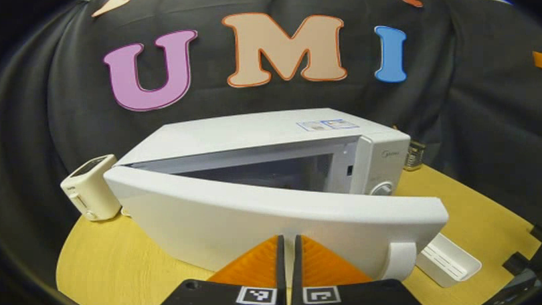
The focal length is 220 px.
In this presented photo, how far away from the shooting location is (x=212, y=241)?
200 millimetres

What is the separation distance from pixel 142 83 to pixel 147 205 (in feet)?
1.602

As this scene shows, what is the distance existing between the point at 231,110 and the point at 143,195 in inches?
17.54

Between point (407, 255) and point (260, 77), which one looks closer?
point (407, 255)

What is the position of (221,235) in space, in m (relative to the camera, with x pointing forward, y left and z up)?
(0.184, 0.049, -0.089)

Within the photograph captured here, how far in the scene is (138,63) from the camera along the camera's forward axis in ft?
1.555

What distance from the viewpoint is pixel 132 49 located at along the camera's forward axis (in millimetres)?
448

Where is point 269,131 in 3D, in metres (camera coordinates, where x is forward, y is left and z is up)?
(0.316, 0.002, 0.036)

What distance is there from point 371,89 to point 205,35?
54.9 centimetres

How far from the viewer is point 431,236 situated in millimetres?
120

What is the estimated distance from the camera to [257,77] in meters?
0.557

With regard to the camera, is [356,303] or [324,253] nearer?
[356,303]

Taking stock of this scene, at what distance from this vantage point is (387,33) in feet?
1.767

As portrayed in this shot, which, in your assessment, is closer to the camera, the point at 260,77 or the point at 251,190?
the point at 251,190

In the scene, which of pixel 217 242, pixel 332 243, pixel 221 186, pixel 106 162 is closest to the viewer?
pixel 332 243

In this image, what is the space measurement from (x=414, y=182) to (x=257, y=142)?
527 millimetres

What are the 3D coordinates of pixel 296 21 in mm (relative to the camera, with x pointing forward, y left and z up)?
(499, -64, 425)

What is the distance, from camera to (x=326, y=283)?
0.081 meters

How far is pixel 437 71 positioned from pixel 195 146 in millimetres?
925

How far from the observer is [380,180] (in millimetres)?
299

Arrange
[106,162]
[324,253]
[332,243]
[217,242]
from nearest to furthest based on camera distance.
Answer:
1. [324,253]
2. [332,243]
3. [217,242]
4. [106,162]

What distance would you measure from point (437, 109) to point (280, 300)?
3.214 ft

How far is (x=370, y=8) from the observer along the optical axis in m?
0.490
